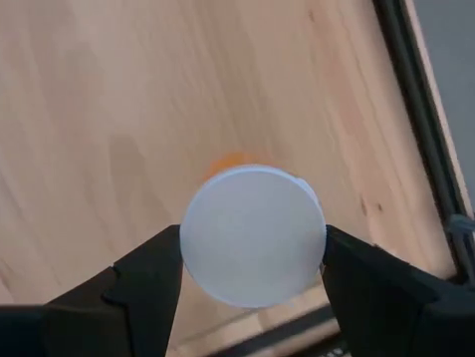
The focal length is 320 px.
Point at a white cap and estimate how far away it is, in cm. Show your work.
Pixel: (253, 223)
Opposite edges: (180, 235), (325, 235)
Size in the image = 325 − 180 = 145 px
Real size ≈ 4.3 cm
Depth = focal length × real size ÷ size in the image = 320 × 4.3 ÷ 145 = 9.5 cm
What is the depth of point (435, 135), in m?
0.344
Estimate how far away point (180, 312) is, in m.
0.214
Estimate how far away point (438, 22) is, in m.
1.164
